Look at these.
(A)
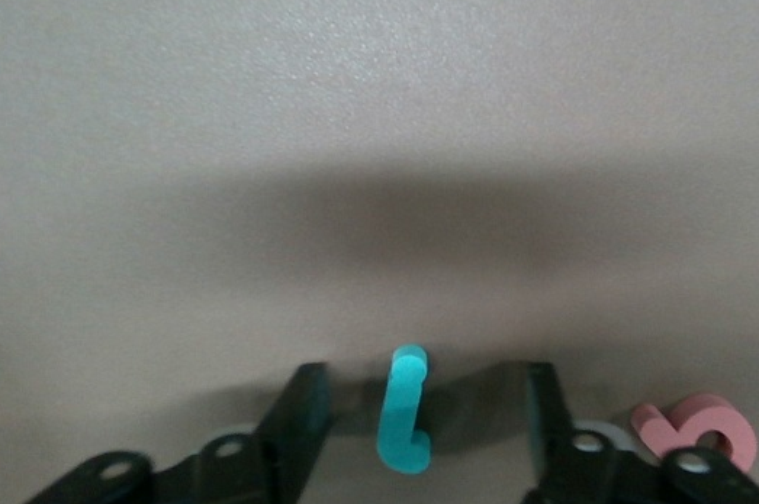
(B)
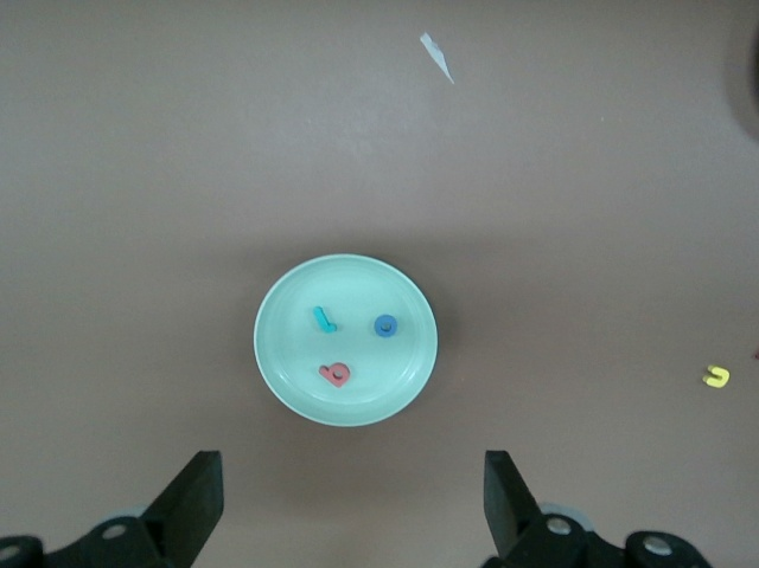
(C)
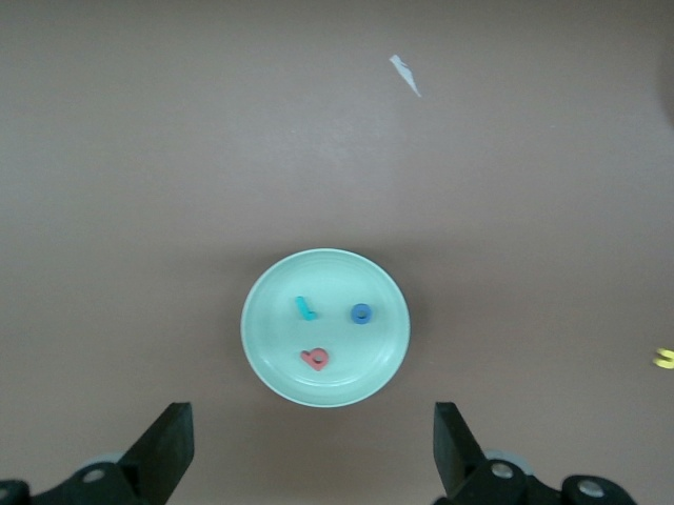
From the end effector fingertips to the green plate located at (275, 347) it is 0.348 m.
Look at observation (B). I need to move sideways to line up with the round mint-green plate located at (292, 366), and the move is 0.093 m left.
